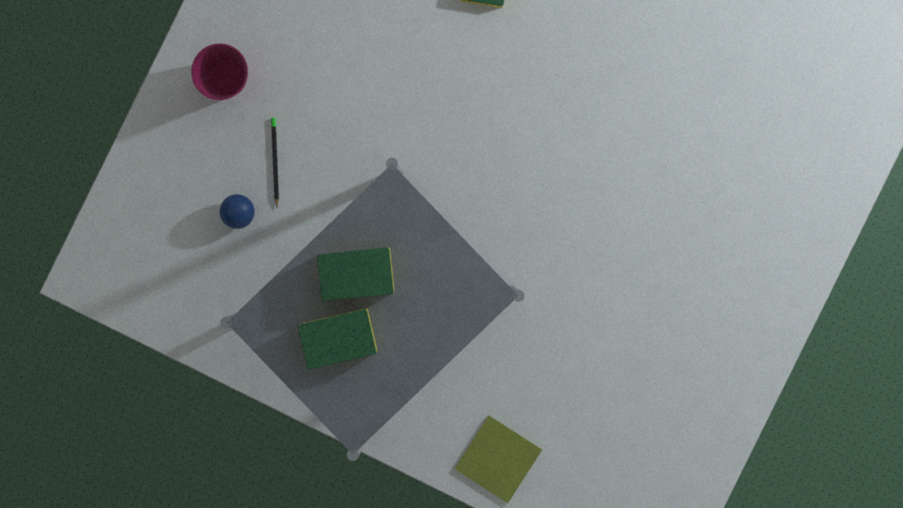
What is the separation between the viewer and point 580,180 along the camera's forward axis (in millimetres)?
2646

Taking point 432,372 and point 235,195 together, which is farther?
point 235,195

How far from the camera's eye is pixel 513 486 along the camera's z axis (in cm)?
264.2

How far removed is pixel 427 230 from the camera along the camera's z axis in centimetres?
235.7

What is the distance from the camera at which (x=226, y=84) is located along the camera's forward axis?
8.666 ft

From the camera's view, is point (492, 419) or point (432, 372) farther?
point (492, 419)

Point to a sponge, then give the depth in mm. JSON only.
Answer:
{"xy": [337, 339], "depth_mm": 2326}

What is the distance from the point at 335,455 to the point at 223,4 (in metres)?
1.201

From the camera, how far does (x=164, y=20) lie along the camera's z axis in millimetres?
3487

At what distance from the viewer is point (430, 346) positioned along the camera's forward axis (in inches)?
92.81

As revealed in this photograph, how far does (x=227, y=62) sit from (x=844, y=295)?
1.535 meters

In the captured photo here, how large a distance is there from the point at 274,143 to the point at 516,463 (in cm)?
65.3

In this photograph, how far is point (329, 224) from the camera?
2356mm

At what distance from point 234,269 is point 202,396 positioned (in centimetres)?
90.9

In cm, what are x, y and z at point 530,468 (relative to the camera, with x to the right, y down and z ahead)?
(12.8, 35.0, 264.2)

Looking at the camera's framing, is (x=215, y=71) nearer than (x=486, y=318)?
No

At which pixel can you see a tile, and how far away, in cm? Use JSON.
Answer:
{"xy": [498, 458], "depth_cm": 264.2}

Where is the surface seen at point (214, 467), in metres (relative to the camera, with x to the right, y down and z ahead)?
(-0.512, 0.461, 3.492)

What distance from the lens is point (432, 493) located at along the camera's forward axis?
349.2cm
